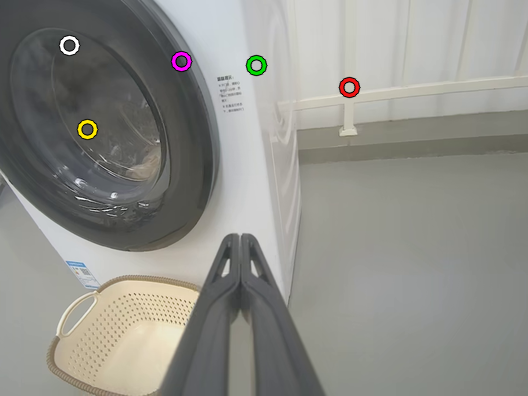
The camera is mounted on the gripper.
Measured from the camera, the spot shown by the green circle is 34.9 centimetres away.
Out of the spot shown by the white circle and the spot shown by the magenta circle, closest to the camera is the spot shown by the magenta circle.
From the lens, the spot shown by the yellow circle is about 48.2 centimetres away.
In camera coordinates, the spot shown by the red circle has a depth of 119.4 centimetres.
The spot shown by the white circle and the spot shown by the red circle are 105.8 centimetres apart.
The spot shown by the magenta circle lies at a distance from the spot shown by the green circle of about 9.3 centimetres.
